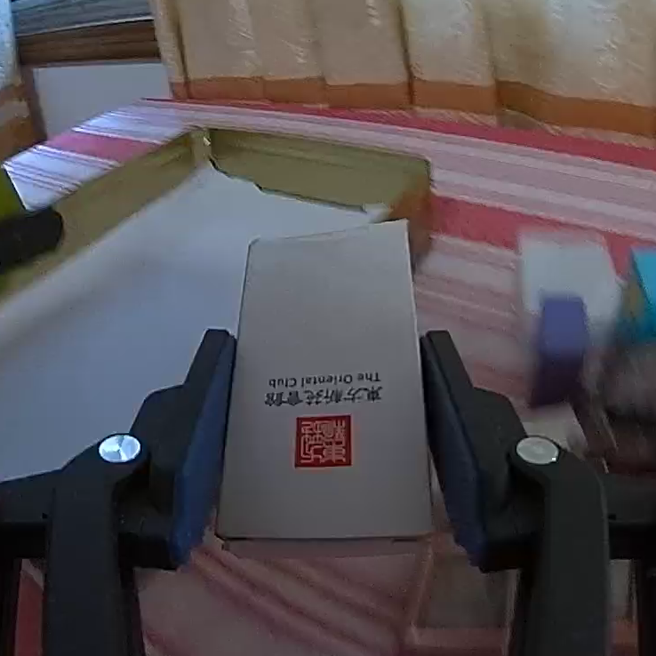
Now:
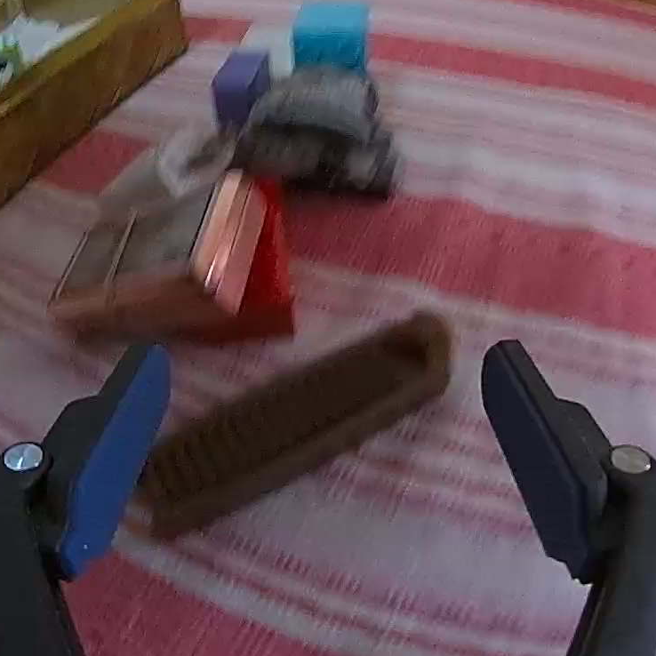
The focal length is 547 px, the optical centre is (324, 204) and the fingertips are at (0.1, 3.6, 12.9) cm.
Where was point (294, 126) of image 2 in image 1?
out of view
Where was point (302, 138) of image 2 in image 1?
out of view
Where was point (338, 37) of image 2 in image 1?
out of view
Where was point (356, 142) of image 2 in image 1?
out of view
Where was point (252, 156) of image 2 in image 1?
[613, 450]
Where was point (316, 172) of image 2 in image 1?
out of view
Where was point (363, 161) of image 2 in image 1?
out of view
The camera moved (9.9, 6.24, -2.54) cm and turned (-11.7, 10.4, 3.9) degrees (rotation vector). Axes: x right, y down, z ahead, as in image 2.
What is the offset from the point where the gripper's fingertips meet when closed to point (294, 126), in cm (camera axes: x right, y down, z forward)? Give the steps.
Same point in image 1: out of view, so can't triangulate
Estimated depth: about 20.4 cm
Right of the camera = (x - centre x) * depth / focal length = (294 - 324) * 20.4 / 547 = -1.1 cm
Down from the camera = (y - centre y) * depth / focal length = (126 - 204) * 20.4 / 547 = -2.9 cm
Offset = (right, down, depth) - fingertips = (-1.1, -2.9, 20.4) - (0.1, 3.6, 12.9) = (-1.2, -6.5, 7.5) cm
Would closing now pinch that exact spot? no
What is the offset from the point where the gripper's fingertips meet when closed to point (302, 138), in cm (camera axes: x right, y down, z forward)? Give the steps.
Same point in image 1: out of view, so can't triangulate
Estimated depth: about 20.6 cm
Right of the camera = (x - centre x) * depth / focal length = (302 - 324) * 20.6 / 547 = -0.8 cm
Down from the camera = (y - centre y) * depth / focal length = (138 - 204) * 20.6 / 547 = -2.5 cm
Offset = (right, down, depth) - fingertips = (-0.8, -2.5, 20.6) - (0.1, 3.6, 12.9) = (-0.9, -6.1, 7.7) cm
Would closing now pinch that exact spot? no
